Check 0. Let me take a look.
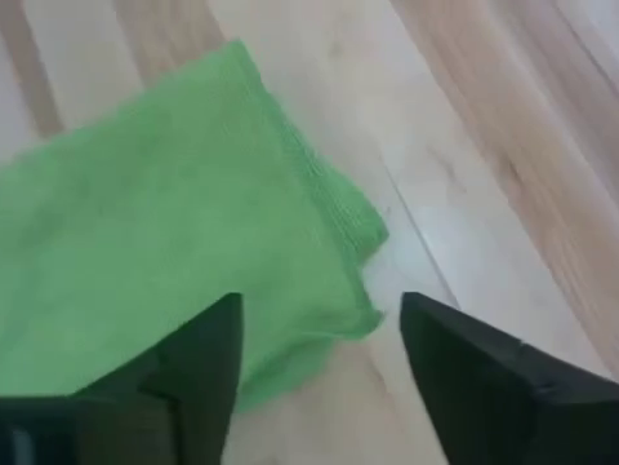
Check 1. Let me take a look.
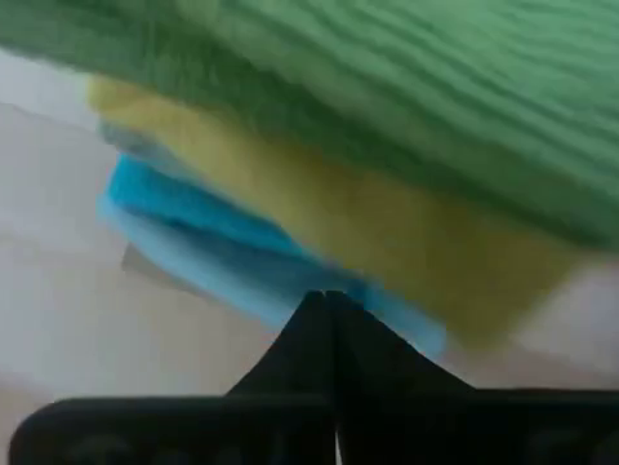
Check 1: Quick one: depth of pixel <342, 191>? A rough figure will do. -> 13 cm
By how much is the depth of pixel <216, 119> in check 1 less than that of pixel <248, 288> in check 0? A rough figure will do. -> 6 cm
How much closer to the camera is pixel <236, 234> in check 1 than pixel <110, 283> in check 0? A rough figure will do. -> 4 cm
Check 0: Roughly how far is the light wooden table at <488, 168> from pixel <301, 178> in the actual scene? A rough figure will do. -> 9 cm
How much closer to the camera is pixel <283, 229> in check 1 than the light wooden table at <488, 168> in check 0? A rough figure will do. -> 8 cm
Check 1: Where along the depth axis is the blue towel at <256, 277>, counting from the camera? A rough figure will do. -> 15 cm
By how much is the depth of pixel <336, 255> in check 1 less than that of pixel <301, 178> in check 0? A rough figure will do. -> 6 cm
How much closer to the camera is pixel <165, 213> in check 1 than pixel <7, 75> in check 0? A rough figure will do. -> 6 cm
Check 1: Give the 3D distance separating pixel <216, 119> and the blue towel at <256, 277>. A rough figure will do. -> 6 cm
